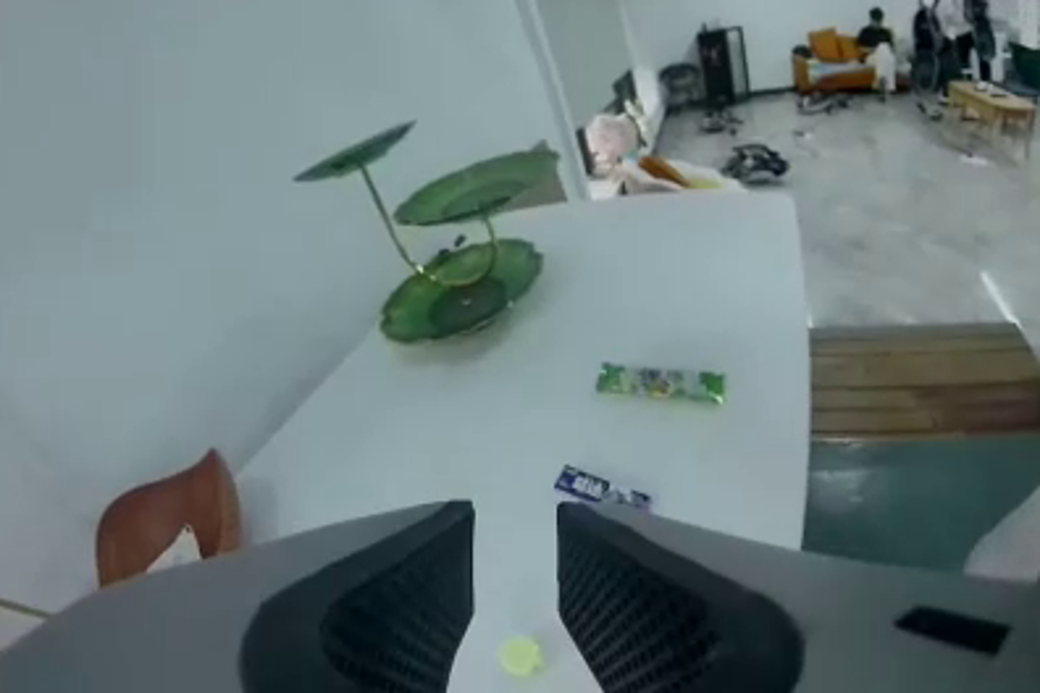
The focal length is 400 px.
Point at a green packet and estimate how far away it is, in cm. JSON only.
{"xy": [663, 384], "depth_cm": 35.0}
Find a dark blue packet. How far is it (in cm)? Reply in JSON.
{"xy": [600, 489], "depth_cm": 28.6}
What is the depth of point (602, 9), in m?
3.190
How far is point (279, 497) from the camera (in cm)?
39.7
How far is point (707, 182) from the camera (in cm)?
243.2
